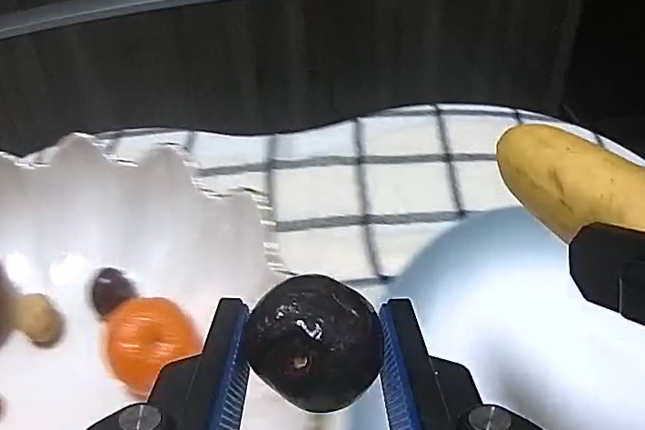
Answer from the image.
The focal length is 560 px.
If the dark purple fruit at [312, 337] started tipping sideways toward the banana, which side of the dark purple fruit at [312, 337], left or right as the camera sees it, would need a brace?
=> right
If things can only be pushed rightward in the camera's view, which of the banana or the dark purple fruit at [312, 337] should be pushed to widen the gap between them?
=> the banana
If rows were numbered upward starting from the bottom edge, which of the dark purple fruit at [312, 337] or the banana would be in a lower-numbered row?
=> the dark purple fruit
